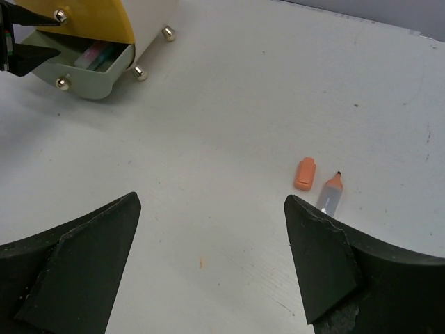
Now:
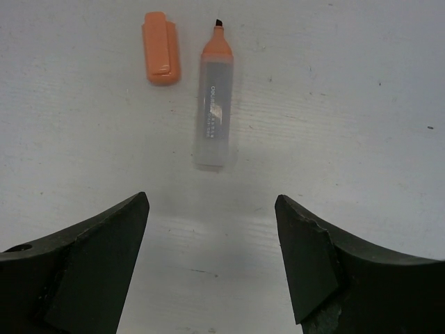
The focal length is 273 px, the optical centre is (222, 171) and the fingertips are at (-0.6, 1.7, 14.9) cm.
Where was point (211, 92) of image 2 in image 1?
[326, 200]
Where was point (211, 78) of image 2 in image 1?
[328, 194]
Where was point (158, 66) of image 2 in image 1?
[303, 179]
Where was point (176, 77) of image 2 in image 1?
[309, 188]
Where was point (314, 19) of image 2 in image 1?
[392, 188]
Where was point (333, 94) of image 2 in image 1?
[398, 229]
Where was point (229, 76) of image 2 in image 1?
[338, 197]
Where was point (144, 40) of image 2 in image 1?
[300, 167]
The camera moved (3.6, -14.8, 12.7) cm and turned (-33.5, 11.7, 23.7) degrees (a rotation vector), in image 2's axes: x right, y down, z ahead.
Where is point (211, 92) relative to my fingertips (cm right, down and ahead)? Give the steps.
In image 1: (326, 200)
Lens distortion: small
Without the rotation = (326, 200) rotated by (33.5, -11.7, -23.7) degrees = (245, -3)
Disparity in y = -3 - 92 = -95 px
Pixels from centre = -3 - 171 = -174 px
Depth = (focal length × move down - pixels from centre × move ahead) / disparity = (273 × (-14.8) - (-174) × 12.7) / (-95) = (-4040.4 - (-2209.8)) / (-95) = -1830.6 / (-95) = 19.3 cm
Right of the camera = (x - centre x) × depth / focal length = (211 - 222) × 19.3 / 273 = -0.8 cm
Down from the camera = (y - centre y) × depth / focal length = (92 - 171) × 19.3 / 273 = -5.6 cm
From the fingertips = (right, down, depth) - fingertips = (-0.8, -5.6, 19.3) - (-0.6, 1.7, 14.9) = (-0.2, -7.3, 4.4) cm
Between the fingers? no
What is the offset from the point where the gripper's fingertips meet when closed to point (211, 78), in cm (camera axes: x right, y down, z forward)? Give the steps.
In image 1: (328, 194)
Lens distortion: small
Without the rotation = (328, 194) rotated by (33.5, -11.7, -23.7) degrees = (245, -11)
Disparity in y = -11 - 78 = -89 px
Pixels from centre = -11 - 171 = -182 px
Depth = (focal length × move down - pixels from centre × move ahead) / disparity = (273 × (-14.8) - (-182) × 12.7) / (-89) = (-4040.4 - (-2311.4)) / (-89) = -1729 / (-89) = 19.4 cm
Right of the camera = (x - centre x) × depth / focal length = (211 - 222) × 19.4 / 273 = -0.8 cm
Down from the camera = (y - centre y) × depth / focal length = (78 - 171) × 19.4 / 273 = -6.6 cm
From the fingertips = (right, down, depth) - fingertips = (-0.8, -6.6, 19.4) - (-0.6, 1.7, 14.9) = (-0.2, -8.3, 4.5) cm
Between the fingers? no
